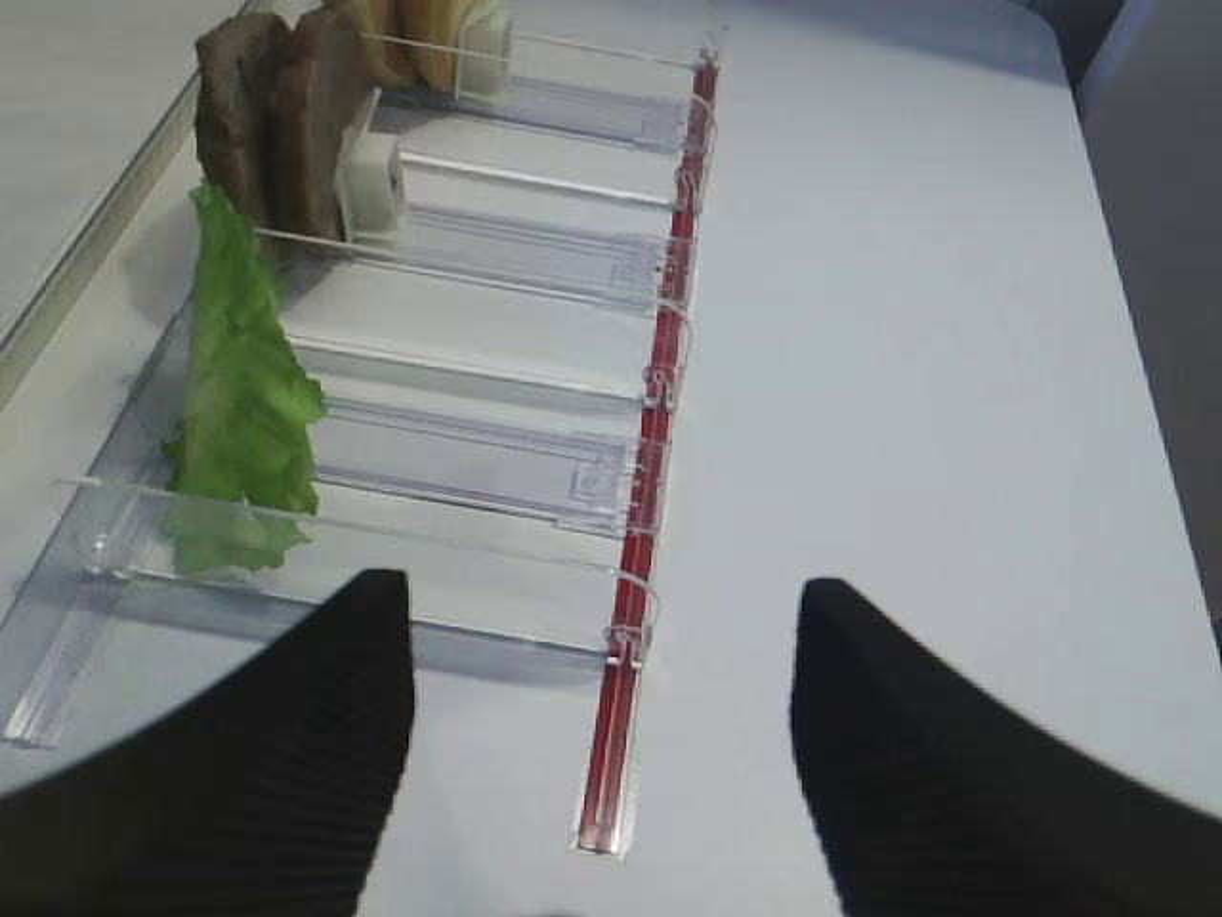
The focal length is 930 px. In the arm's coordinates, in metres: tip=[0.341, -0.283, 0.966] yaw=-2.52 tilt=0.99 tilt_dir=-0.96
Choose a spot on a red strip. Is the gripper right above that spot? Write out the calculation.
Red strip: pixel (659, 432)
Going straight down, the gripper lands at: (596, 869)
Offset right in the image ≈ 0.021 m
Offset up in the image ≈ 0.152 m
Image right, in the arm's axes = (cos(yaw), sin(yaw)) = (cos(-2.52), sin(-2.52)) = (-0.813, -0.582)
Image up, in the arm's axes = (-sin(yaw), cos(yaw)) = (0.582, -0.813)
Move = offset right × image right + offset up × image up = 0.021 × (-0.813, -0.582) + 0.152 × (0.582, -0.813) = (0.071, -0.136) m
Target = tip + move = (0.341, -0.283) + (0.071, -0.136) = (0.412, -0.419) m
Length of the move = √(0.071² + (-0.136)²) = 0.153 m
Lined up (within 0.02 m)? 0.153 ≥ 0.02, so no
